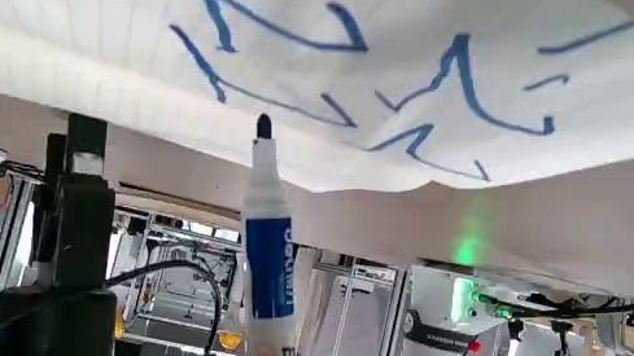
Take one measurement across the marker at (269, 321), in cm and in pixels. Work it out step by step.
Physical size ≈ 1.2 cm
Opposite edges: (248, 322), (293, 321)
Size in the image = √((293 − 248)² + (322 − 321)²) = 45 px
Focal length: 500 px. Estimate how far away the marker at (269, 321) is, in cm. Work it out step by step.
Depth = focal length × physical size ÷ size in the image = 500 × 1.2 ÷ 45 = 13.3 cm
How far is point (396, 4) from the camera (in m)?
0.104
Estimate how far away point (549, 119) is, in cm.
14.2
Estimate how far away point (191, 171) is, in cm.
47.3
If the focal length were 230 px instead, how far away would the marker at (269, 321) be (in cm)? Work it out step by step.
Depth = focal length × physical size ÷ size in the image = 230 × 1.2 ÷ 45 = 6.1 cm
